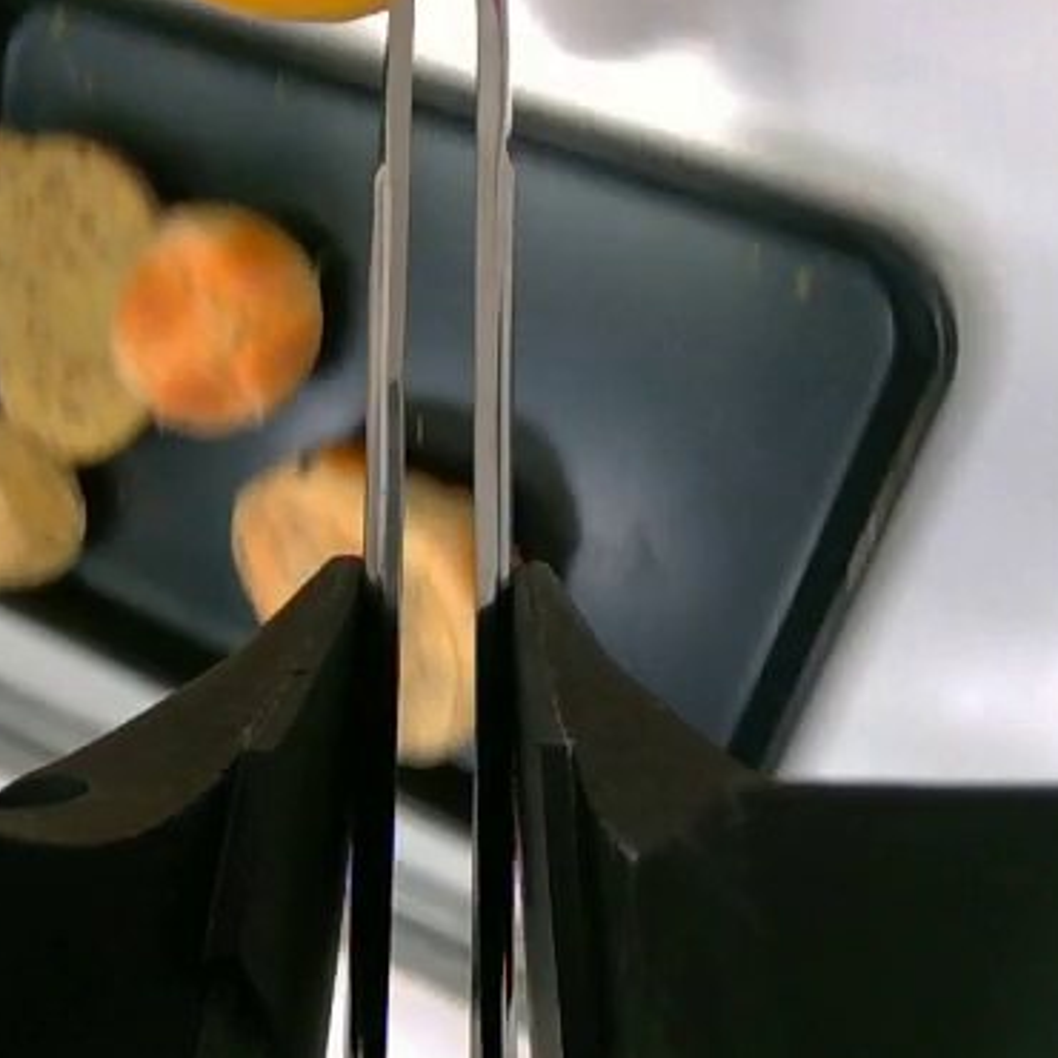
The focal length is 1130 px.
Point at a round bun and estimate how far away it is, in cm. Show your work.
Position in the image: (218, 318)
Edge pixels: (218, 207), (218, 436)
Span in the image = 436 - 207 = 229 px
Real span ~ 7.3 cm
Depth = focal length * real span / span in the image = 1130 * 7.3 / 229 = 36.0 cm
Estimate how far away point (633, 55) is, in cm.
31.6
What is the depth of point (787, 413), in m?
0.328
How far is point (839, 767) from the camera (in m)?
0.355
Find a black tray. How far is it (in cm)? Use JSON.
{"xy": [733, 356], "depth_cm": 33.0}
